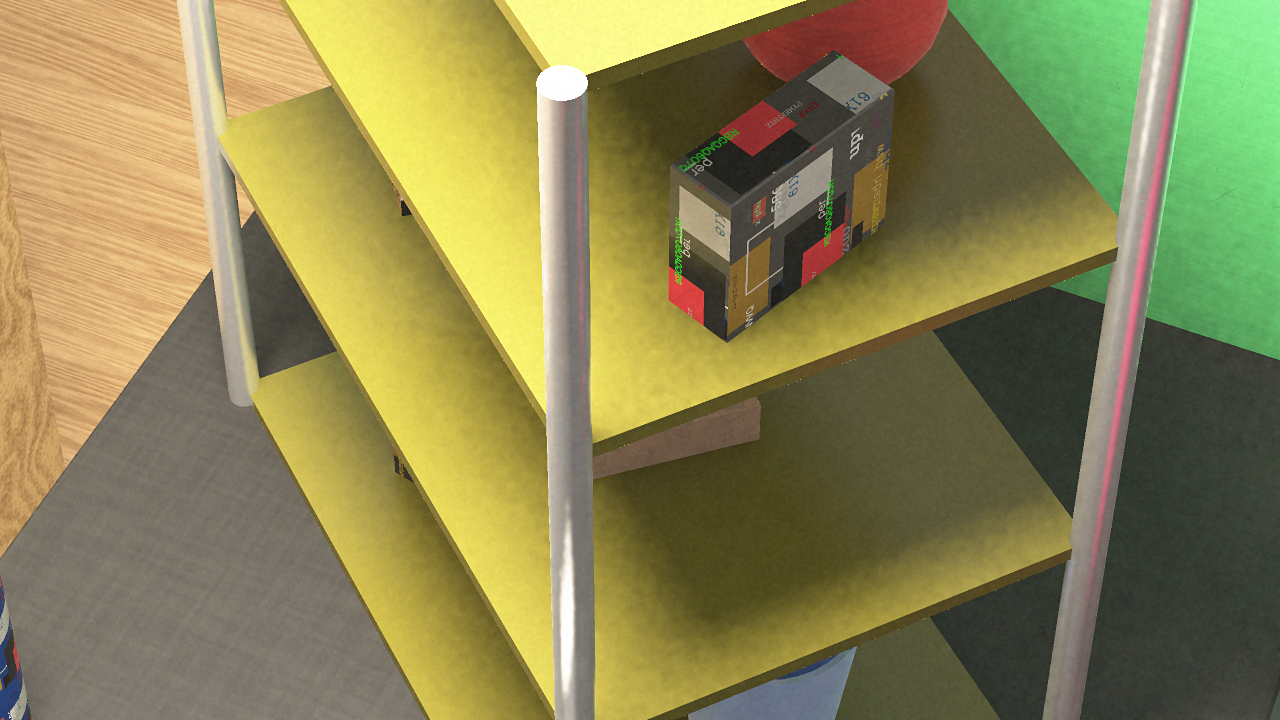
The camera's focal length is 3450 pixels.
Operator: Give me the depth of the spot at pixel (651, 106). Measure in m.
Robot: 1.32 m
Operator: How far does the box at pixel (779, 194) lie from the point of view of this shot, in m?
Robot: 1.21 m
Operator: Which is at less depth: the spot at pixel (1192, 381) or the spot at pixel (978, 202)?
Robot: the spot at pixel (978, 202)
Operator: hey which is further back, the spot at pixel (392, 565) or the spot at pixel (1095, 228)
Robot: the spot at pixel (392, 565)
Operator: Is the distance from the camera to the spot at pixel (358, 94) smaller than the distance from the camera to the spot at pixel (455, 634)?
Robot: yes
